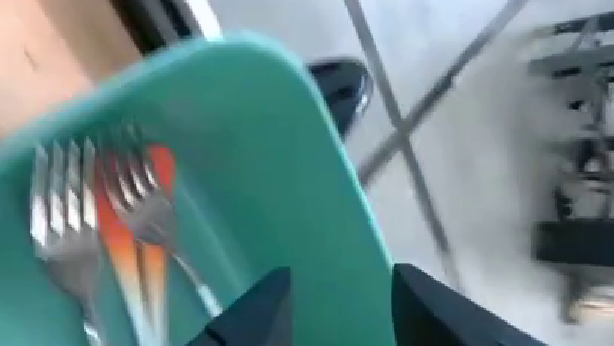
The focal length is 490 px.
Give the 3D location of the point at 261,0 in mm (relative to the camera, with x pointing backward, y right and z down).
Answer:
(-1451, -132, -500)

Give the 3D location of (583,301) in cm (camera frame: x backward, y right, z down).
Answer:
(-365.1, 209.3, 97.4)

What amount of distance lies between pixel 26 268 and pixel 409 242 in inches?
75.69

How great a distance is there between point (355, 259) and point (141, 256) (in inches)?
3.39

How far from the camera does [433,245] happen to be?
213.4cm

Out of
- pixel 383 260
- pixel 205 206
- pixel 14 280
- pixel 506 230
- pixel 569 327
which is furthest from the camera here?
pixel 569 327

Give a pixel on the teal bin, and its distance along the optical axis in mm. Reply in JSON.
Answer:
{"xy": [305, 157], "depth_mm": 181}

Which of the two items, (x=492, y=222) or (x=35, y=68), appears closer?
(x=35, y=68)

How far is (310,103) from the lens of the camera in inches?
6.54

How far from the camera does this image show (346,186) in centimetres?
18.1

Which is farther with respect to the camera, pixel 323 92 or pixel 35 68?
pixel 323 92

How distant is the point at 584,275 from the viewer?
3.358 meters

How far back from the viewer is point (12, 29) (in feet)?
0.547

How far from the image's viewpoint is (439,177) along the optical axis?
2.173 meters

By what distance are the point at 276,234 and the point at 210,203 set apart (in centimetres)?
3.3

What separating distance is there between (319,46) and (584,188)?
2.709 meters

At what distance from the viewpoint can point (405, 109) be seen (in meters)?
1.978

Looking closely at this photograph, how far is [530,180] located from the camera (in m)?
2.938
